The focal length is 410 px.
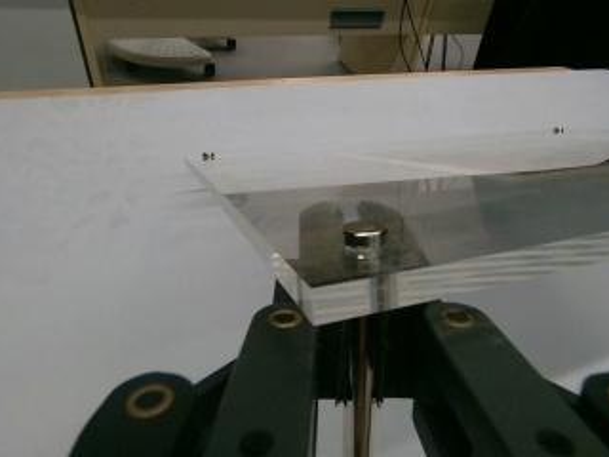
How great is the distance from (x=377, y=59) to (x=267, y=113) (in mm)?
1515

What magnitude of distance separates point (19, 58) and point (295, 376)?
140.7 centimetres

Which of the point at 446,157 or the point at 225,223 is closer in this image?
the point at 225,223

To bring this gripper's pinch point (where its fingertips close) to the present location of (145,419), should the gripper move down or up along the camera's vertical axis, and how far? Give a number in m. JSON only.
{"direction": "down", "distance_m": 0.019}

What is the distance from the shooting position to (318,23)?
1404mm

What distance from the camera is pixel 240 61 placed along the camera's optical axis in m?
1.90

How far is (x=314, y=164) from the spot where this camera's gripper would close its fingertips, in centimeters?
21.6

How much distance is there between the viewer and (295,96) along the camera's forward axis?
41.6 cm

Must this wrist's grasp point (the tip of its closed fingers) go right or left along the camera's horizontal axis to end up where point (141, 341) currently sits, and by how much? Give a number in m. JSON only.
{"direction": "left", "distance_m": 0.089}

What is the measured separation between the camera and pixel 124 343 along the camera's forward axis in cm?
19.7

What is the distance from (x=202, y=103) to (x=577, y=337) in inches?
13.44

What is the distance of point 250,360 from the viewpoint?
65mm

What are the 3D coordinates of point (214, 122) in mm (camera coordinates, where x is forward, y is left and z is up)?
(360, 79, 93)

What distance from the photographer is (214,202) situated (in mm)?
281

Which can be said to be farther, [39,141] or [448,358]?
[39,141]

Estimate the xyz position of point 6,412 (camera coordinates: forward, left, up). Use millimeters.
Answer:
(168, 123, -76)

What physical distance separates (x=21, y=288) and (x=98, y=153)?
130 millimetres

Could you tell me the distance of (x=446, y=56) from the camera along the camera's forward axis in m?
1.74

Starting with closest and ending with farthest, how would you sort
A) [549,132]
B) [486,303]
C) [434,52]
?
1. [486,303]
2. [549,132]
3. [434,52]

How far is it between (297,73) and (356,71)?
28.2 centimetres

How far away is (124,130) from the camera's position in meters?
0.34

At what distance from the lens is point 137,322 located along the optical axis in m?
0.21

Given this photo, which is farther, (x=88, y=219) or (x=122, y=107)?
(x=122, y=107)

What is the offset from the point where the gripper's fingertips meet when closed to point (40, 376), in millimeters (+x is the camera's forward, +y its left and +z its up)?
(68, 127, -59)

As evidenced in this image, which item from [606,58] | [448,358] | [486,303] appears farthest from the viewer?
[606,58]

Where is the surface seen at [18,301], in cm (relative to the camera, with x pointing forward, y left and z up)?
(20.7, 14.6, -3.7)

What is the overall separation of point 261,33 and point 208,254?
1.30 m
